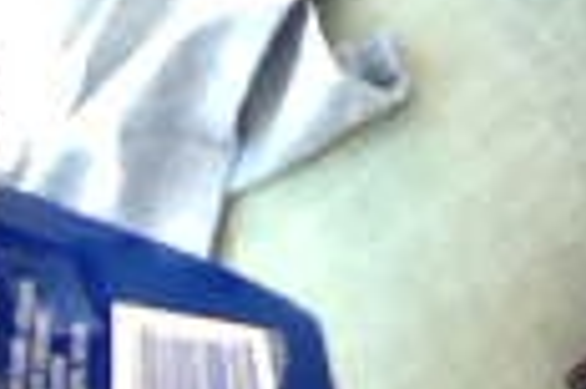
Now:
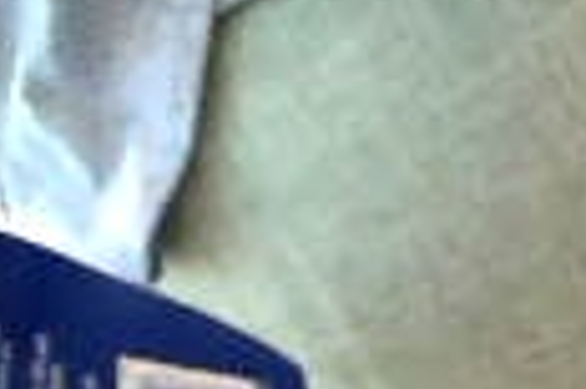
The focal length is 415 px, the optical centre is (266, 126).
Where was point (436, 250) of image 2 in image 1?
[355, 360]
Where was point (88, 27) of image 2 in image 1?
[143, 194]
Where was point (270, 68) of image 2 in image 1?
[257, 233]
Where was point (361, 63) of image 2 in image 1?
[309, 235]
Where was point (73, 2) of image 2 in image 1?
[135, 177]
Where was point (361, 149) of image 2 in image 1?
[309, 292]
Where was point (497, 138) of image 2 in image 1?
[390, 286]
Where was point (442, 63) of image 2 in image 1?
[357, 238]
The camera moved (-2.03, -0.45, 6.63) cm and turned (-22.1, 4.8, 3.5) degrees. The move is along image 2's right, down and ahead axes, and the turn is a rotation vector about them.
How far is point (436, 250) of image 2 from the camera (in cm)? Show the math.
In image 1: (355, 360)
Lens distortion: too large to triangulate
Depth ≈ 10.1 cm
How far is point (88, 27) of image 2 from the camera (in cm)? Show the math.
In image 1: (143, 194)
Lens distortion: too large to triangulate
Depth ≈ 13.8 cm
